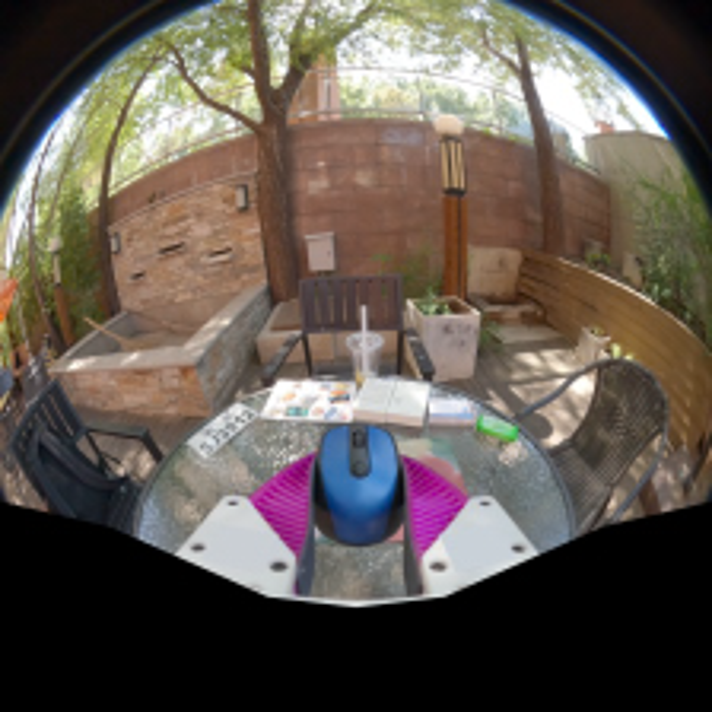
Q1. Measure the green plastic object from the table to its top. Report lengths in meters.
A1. 0.02 m

